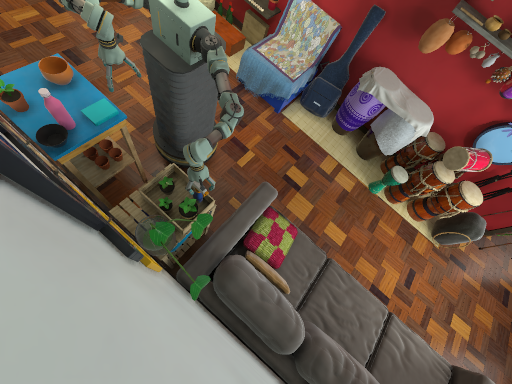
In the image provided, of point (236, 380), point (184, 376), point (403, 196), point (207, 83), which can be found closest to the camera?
point (184, 376)

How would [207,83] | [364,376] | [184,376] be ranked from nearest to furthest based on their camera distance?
[184,376] < [364,376] < [207,83]

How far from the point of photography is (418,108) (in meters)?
2.14

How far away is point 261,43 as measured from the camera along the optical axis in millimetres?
2420

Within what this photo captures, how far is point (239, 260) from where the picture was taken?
1232mm

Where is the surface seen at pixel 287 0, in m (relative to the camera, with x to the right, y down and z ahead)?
(0.334, -2.033, 2.462)

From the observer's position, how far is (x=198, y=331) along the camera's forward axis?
1.094 feet

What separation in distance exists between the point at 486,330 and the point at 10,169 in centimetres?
360.2

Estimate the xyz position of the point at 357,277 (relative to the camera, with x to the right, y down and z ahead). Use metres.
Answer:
(0.955, 0.805, 2.182)

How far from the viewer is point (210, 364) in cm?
21.0

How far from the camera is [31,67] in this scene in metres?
1.18

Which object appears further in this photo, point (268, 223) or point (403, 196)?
point (403, 196)

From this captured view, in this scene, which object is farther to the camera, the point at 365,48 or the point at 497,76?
the point at 365,48

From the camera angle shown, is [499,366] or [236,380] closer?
[236,380]

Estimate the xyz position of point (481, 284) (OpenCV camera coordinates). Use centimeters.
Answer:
(246.5, 101.1, 253.5)

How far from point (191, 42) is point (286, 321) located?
4.679ft

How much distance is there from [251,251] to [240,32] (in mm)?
2636

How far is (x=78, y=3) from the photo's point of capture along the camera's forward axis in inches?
32.25

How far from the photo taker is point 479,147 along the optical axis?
220.6 cm

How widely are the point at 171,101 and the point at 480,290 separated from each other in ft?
11.55

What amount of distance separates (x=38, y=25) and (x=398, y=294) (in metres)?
4.37

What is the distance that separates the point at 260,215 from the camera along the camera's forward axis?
1.59 m

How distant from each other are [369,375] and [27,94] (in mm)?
2238
